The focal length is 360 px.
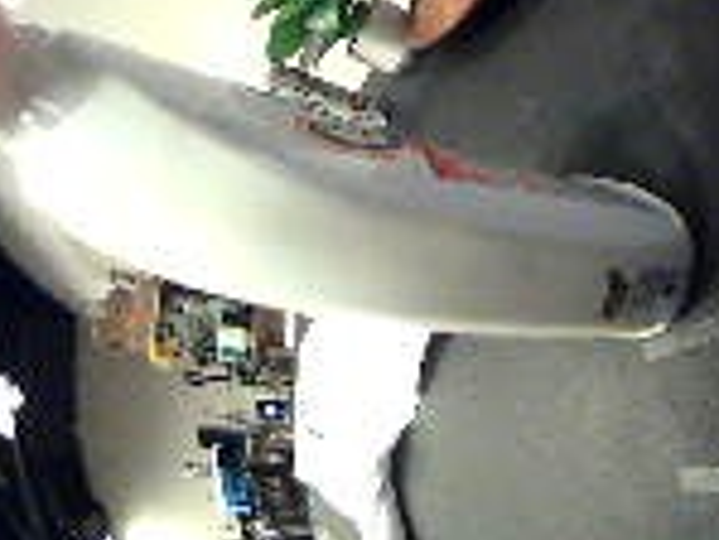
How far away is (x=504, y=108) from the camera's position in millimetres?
241

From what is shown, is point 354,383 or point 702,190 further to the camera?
point 354,383

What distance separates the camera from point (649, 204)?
0.334ft

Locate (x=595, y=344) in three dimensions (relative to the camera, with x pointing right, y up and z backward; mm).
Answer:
(106, -43, -153)

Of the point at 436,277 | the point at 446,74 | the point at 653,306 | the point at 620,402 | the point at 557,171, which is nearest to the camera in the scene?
the point at 436,277

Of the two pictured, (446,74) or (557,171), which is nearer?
(557,171)

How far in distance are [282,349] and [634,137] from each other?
1.645m

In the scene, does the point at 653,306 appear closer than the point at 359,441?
Yes

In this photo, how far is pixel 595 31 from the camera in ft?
0.506

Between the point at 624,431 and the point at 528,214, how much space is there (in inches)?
5.21

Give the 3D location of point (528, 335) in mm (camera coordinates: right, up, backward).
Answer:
(37, -17, -81)

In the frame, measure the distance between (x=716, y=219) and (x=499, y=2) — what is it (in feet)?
0.999

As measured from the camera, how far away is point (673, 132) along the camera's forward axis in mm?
109

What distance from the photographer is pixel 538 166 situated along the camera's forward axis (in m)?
0.200

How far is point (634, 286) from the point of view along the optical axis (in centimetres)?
8.5

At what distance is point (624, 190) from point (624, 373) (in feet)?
0.283

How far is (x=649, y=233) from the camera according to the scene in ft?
0.285

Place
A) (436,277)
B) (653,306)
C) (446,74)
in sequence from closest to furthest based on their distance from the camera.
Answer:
(436,277) < (653,306) < (446,74)

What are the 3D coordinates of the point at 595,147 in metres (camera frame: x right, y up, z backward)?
(0.120, 0.062, -0.154)

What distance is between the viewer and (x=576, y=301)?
0.257 feet

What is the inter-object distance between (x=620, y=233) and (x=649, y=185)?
75 millimetres

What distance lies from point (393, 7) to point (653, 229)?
0.486 meters

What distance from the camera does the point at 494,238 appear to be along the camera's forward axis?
0.068 metres
